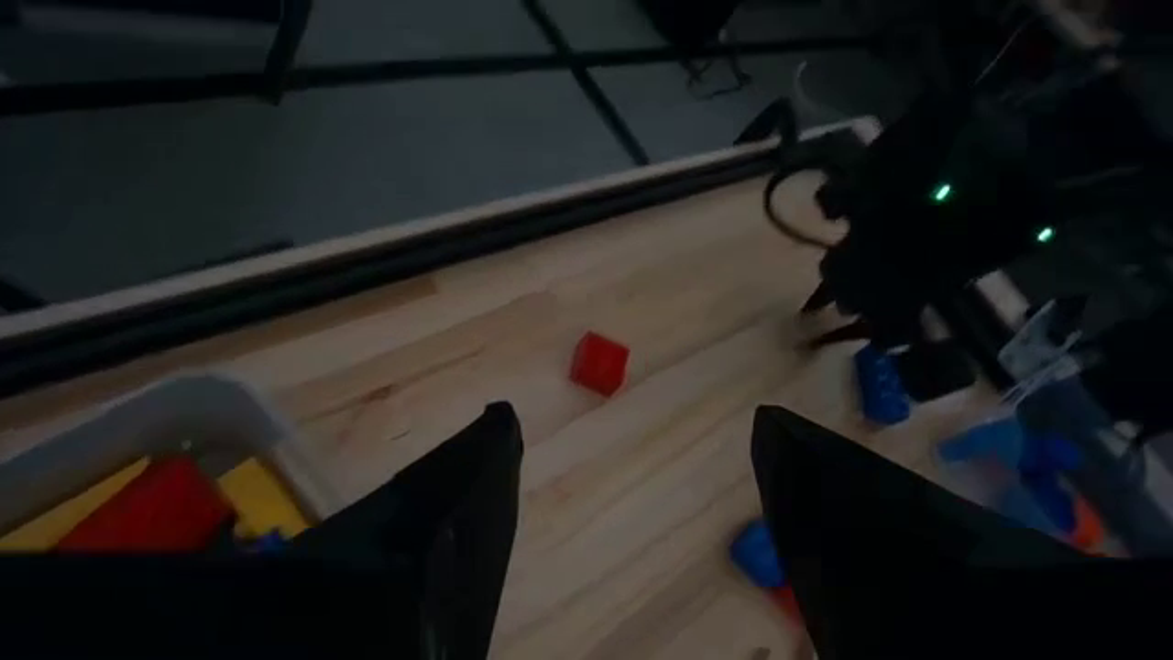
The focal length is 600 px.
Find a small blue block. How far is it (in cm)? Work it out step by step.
Location: (752, 550)
Endpoints: (744, 528), (765, 587)
Size in pixels = √((765 − 744)² + (587 − 528)²) = 63 px
Physical size ≈ 3.8 cm
Depth = focal length × physical size ÷ size in pixels = 600 × 3.8 ÷ 63 = 36.2 cm
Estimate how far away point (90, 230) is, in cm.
112.8
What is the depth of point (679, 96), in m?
2.20
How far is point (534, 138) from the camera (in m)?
1.76
